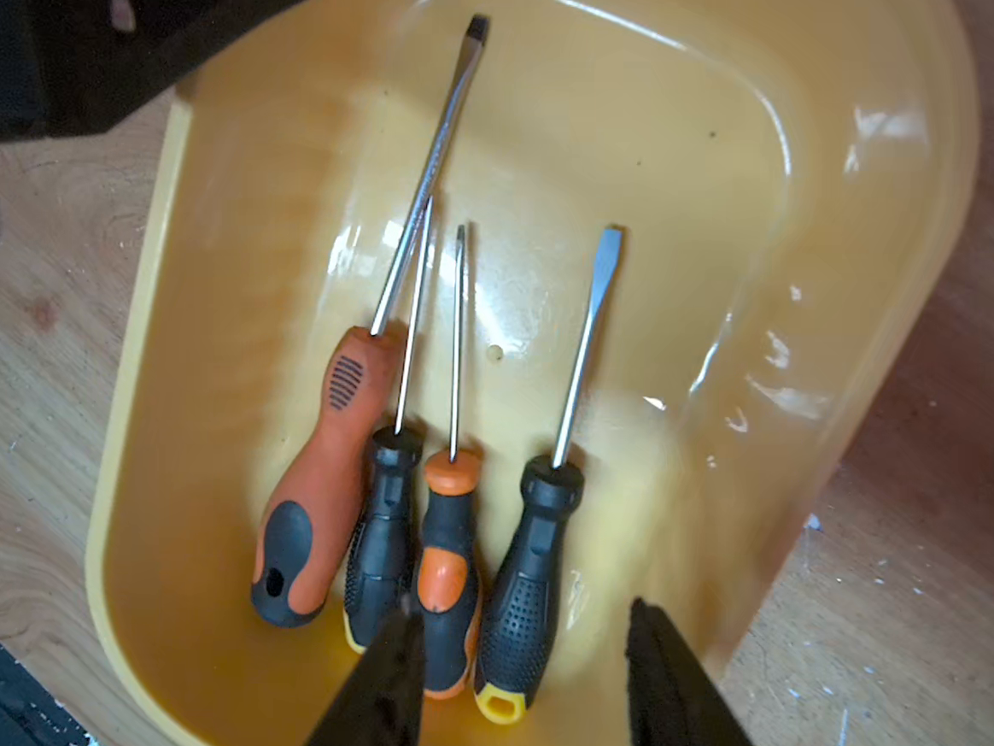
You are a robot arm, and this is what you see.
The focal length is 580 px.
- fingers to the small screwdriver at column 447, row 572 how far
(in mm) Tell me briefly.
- 103 mm in a straight line.
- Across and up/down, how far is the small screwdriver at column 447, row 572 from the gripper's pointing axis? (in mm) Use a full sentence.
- It's 27 mm to the left and 67 mm down in the gripper's frame.
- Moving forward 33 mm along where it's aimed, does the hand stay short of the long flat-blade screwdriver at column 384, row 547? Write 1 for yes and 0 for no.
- 1
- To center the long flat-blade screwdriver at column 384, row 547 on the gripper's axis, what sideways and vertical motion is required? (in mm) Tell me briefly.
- Go 49 mm to the left and 63 mm down.
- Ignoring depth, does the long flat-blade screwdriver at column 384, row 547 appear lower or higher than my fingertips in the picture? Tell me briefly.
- In the picture, the long flat-blade screwdriver at column 384, row 547 appears higher than the fingertips.
